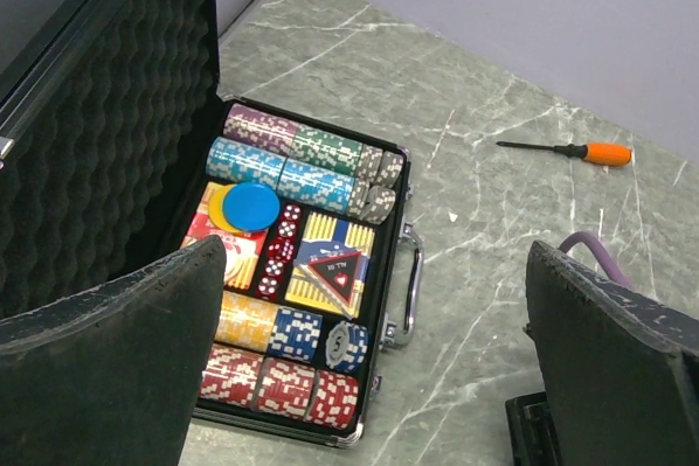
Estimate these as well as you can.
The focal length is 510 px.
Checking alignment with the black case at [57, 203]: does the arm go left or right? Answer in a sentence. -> To bring the tool in line with the black case at [57, 203], nudge it left.
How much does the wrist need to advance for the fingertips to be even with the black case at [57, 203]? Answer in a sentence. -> Depth-wise, along the approach, the black case at [57, 203] lies in front of the fingers by 8.8 cm.
